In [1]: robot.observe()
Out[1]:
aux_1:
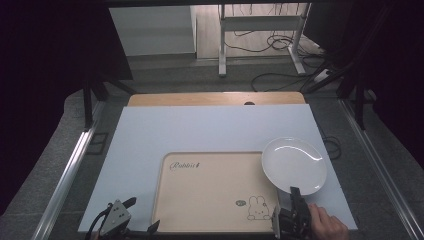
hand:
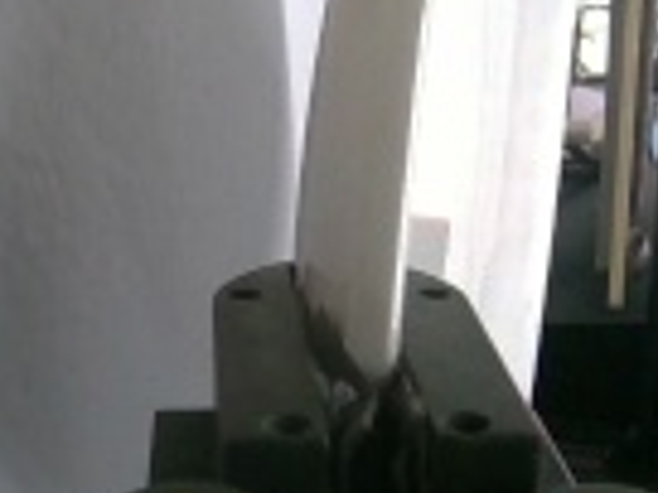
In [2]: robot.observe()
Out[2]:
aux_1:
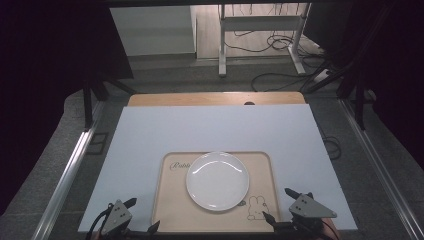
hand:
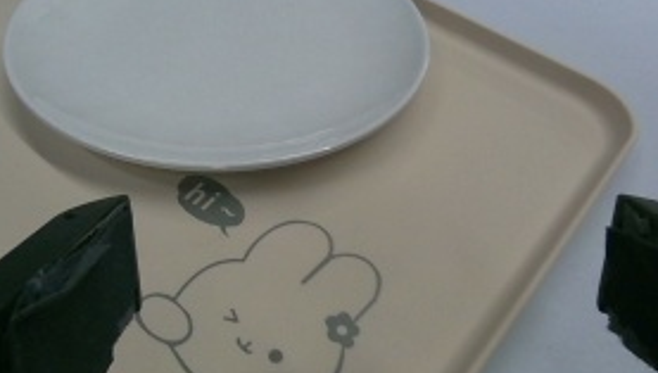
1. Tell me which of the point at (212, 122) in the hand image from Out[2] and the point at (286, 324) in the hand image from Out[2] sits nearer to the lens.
The point at (286, 324) in the hand image from Out[2].
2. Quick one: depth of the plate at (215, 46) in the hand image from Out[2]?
27.1 centimeters.
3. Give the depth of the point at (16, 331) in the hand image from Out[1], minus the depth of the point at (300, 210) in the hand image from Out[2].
-5.0 centimeters.
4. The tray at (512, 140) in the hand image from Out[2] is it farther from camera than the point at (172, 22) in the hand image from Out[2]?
No.
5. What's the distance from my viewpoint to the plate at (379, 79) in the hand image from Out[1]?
10.1 centimeters.
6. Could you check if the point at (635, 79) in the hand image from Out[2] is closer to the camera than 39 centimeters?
Yes.
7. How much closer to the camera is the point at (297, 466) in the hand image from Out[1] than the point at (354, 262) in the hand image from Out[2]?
10.7 centimeters.
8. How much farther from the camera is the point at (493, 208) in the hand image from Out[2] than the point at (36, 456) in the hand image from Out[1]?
5.1 centimeters.
